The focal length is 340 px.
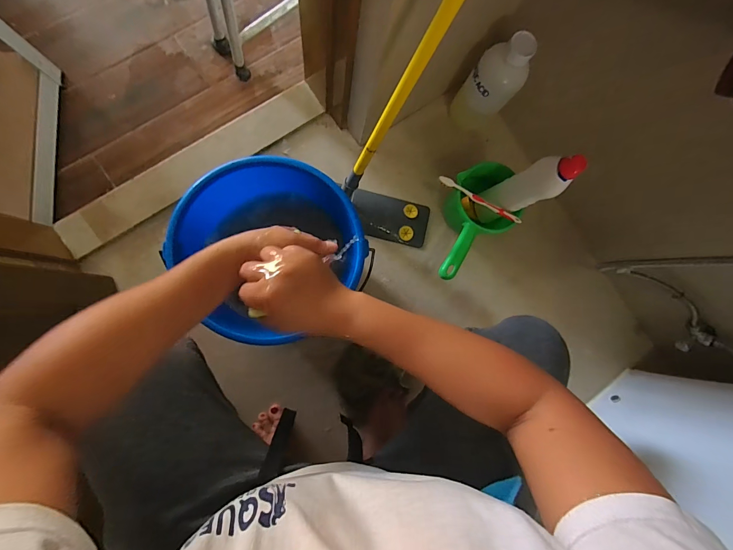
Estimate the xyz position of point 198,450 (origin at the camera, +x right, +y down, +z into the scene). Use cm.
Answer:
(-19.6, 20.5, 39.8)

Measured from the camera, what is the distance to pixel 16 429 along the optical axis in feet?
0.72

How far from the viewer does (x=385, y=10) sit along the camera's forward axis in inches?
16.14

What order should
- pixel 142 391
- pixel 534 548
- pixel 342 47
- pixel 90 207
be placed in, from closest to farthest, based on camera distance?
pixel 534 548, pixel 142 391, pixel 342 47, pixel 90 207

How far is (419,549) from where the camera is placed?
0.688 ft

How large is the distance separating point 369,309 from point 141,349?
0.678 feet

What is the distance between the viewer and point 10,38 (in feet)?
2.09

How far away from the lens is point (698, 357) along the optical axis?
651mm

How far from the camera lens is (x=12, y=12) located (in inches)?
29.15

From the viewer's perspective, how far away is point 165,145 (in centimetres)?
77.7

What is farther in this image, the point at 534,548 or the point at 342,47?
the point at 342,47

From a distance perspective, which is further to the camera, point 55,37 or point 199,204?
point 55,37

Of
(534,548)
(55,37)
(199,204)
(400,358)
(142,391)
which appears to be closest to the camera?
(534,548)

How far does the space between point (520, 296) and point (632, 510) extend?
1.948 ft

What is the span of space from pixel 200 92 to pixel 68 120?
0.28 m

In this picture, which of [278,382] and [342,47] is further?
[278,382]

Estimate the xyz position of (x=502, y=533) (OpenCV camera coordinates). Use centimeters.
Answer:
(8.4, 16.0, 21.1)

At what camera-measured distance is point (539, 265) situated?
0.76 m

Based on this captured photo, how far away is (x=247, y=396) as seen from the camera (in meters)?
0.70

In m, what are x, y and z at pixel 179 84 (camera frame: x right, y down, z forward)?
(-0.432, -0.443, 0.788)

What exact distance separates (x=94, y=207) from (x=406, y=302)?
2.134ft

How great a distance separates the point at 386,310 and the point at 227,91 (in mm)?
747

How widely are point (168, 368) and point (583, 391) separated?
85.7cm
